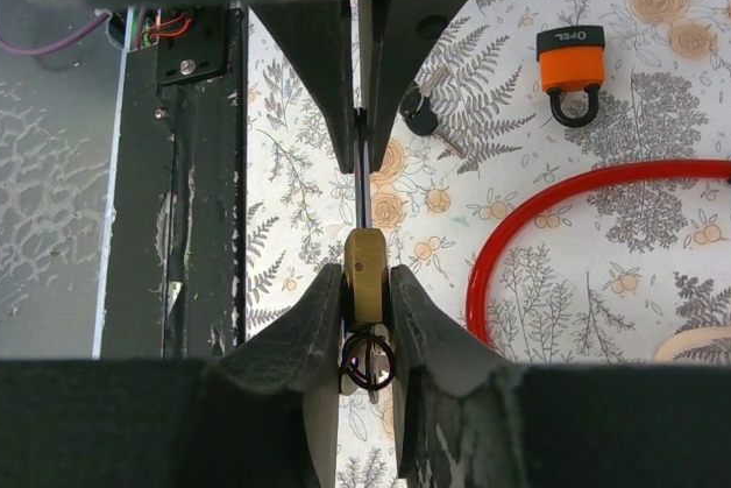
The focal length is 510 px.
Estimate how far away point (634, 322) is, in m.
0.312
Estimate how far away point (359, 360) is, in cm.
12.6
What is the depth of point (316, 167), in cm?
40.4
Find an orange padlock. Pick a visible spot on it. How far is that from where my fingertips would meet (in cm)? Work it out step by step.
Where the fingertips would meet: at (367, 276), depth ≈ 14.9 cm
Orange padlock: at (573, 44), depth ≈ 35.2 cm
Ahead = object depth - fingertip depth = 35.2 - 14.9 = 20.3 cm
Right of the fingertips ≈ 14.4 cm
Down from the fingertips ≈ -13.7 cm
Total distance = sqrt(ahead^2 + right^2 + down^2) = sqrt(20.3^2 + 14.4^2 + (-13.7)^2) = 28.4 cm
